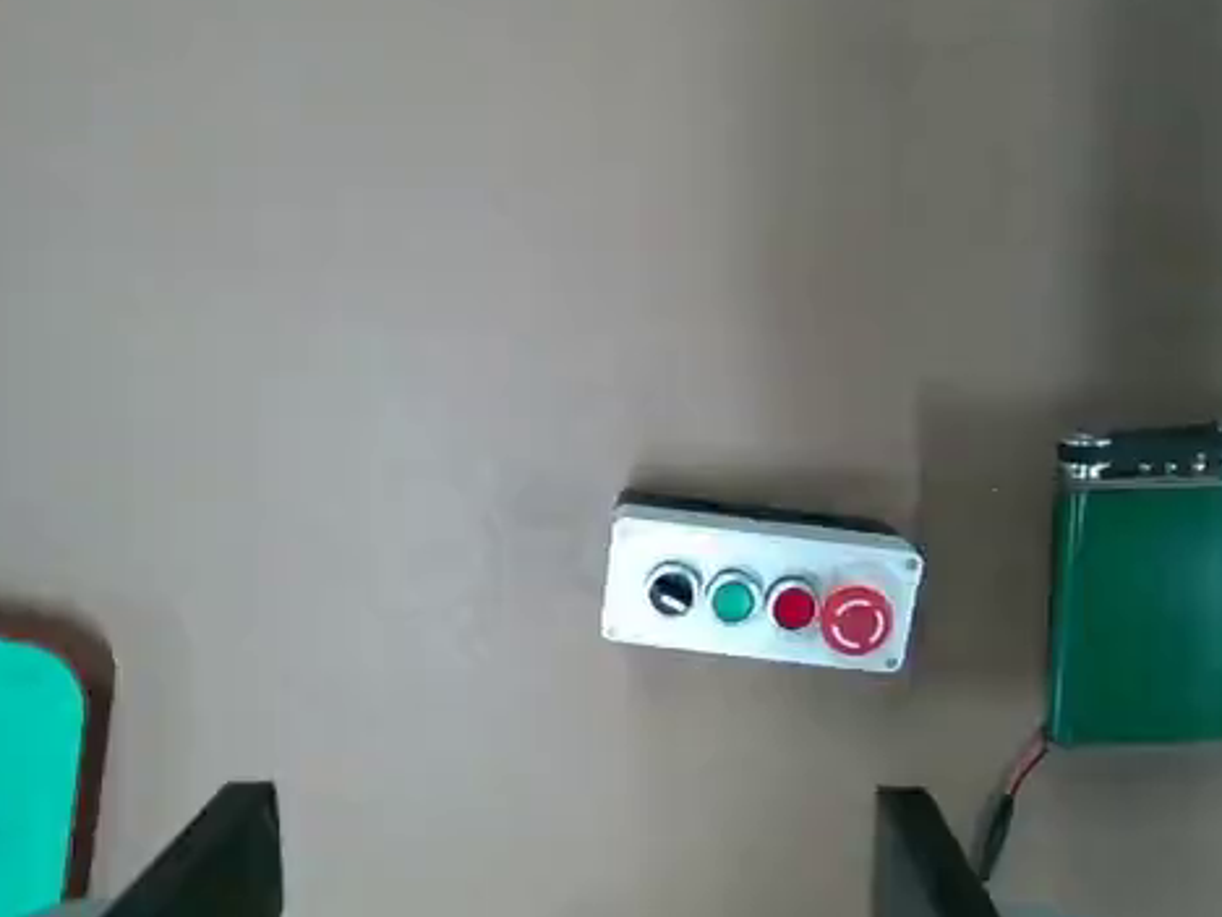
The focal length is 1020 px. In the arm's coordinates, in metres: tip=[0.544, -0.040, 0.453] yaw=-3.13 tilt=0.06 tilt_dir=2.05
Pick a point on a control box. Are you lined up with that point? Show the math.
Control box: pixel (758, 583)
Spot straight below the gripper: (617, 422)
Error right in the picture: about 0.077 m
Error up in the picture: about -0.081 m
Picture right, in the arm's axes = (cos(yaw), sin(yaw)) = (cos(-3.13), sin(-3.13)) = (-1.000, -0.012)
Picture up, in the arm's axes = (-sin(yaw), cos(yaw)) = (0.012, -1.000)
Move = error right * picture right + error up * picture up = 0.077 * (-1.000, -0.012) + (-0.081) * (0.012, -1.000) = (-0.078, 0.080) m
New position = tip + move = (0.544, -0.040) + (-0.078, 0.080) = (0.466, 0.040) m
Distance to move = sqrt((-0.078)^2 + 0.080^2) = 0.112 m
Lined up (within 0.02 m)? 0.112 >= 0.02, so no
